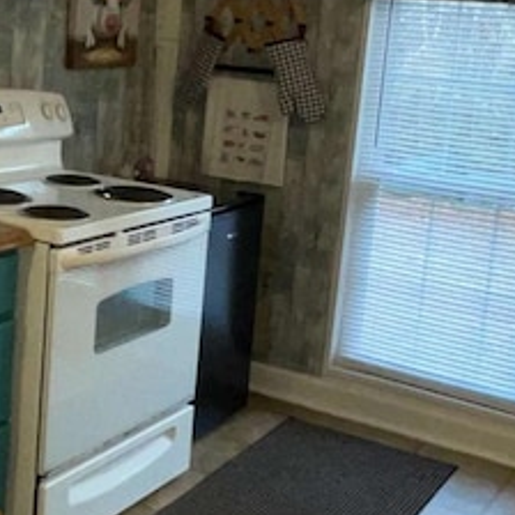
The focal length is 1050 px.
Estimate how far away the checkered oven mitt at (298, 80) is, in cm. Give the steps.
Endpoints: (285, 39), (308, 123)
Physical size ≈ 33.0 cm
Apparent size = √((308 - 285)² + (123 - 39)²) = 87 px
Depth = focal length × physical size / apparent size = 1050 × 33.0 / 87 = 398.3 cm
